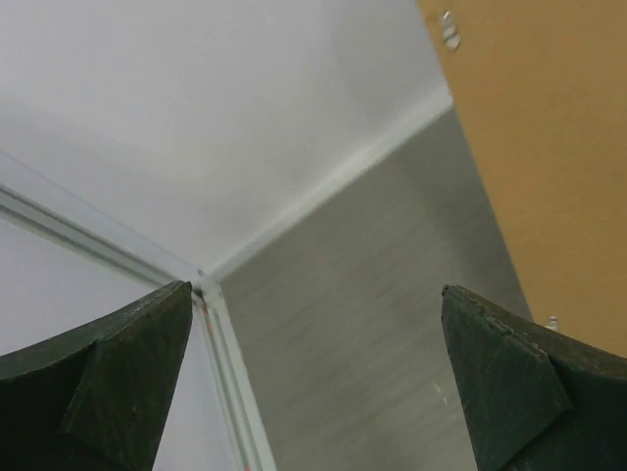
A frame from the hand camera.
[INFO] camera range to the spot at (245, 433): 24.2 in
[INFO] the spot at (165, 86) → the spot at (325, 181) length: 12.3 in
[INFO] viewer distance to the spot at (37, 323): 19.4 in
